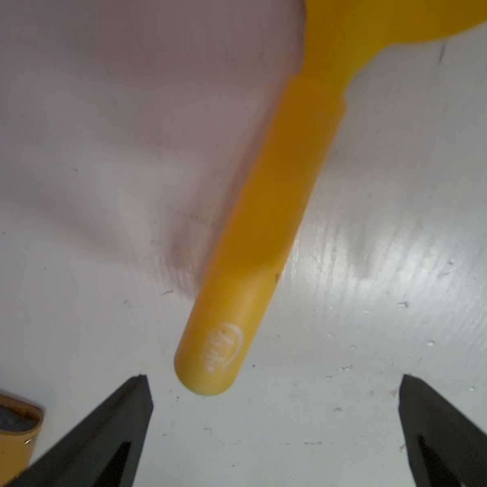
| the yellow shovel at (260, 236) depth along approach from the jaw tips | 1.1 cm. |
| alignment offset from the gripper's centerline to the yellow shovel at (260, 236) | Left 0.4 cm, then up 5.2 cm. |
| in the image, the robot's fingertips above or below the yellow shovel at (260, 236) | Below. |
